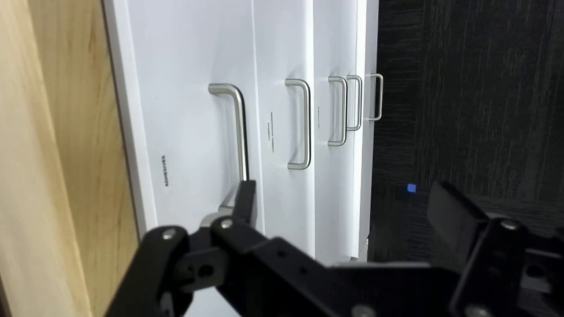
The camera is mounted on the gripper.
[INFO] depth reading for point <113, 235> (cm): 18
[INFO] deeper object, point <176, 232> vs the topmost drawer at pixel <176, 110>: topmost drawer at pixel <176, 110>
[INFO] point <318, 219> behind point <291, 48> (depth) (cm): 13
